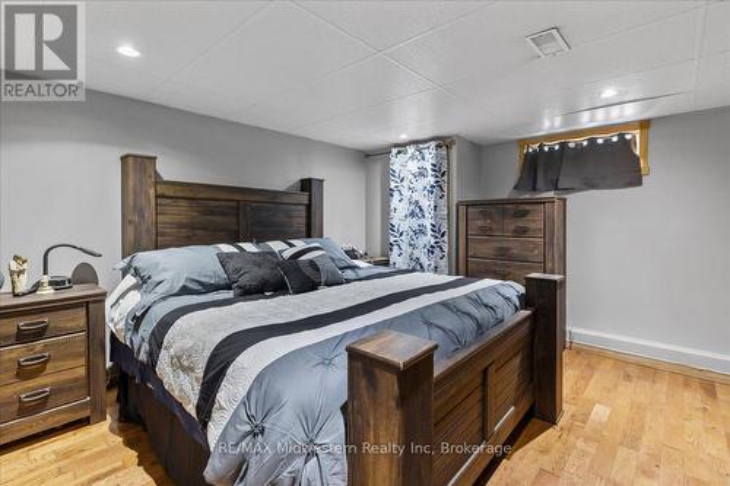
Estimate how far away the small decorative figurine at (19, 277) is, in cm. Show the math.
Edge pixels: (17, 254), (17, 294)
Physical size ≈ 23.5 cm
Apparent size = 294 − 254 = 40 px
Focal length ≈ 360 px
Distance = focal length × physical size / apparent size = 360 × 23.5 / 40 = 211.5 cm
